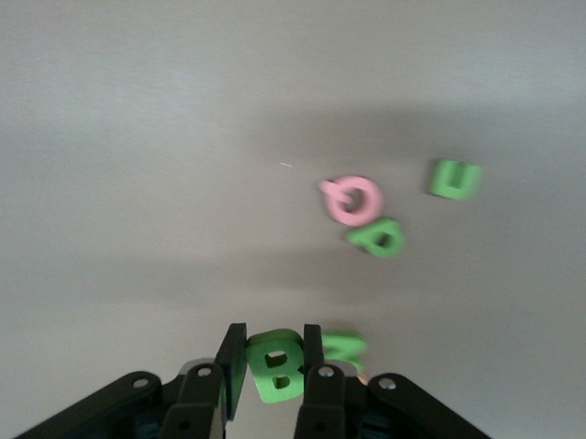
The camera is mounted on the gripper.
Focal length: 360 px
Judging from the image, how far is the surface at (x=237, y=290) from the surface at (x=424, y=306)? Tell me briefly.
Roughly 13.9 cm.
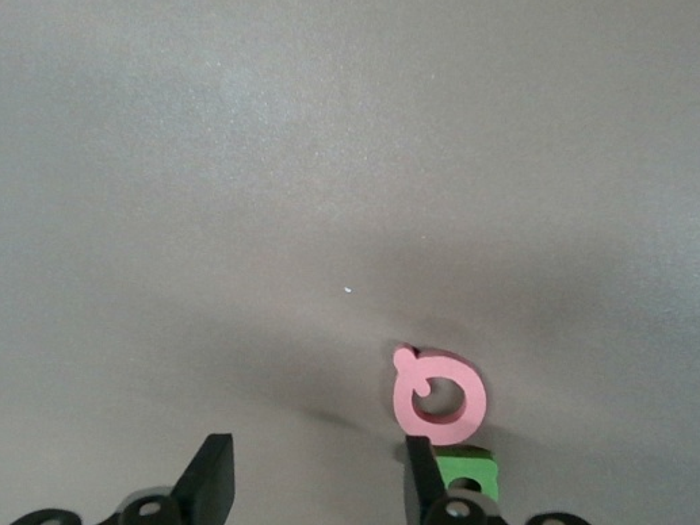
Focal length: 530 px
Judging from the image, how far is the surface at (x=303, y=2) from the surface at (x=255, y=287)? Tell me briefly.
Roughly 10.1 cm.
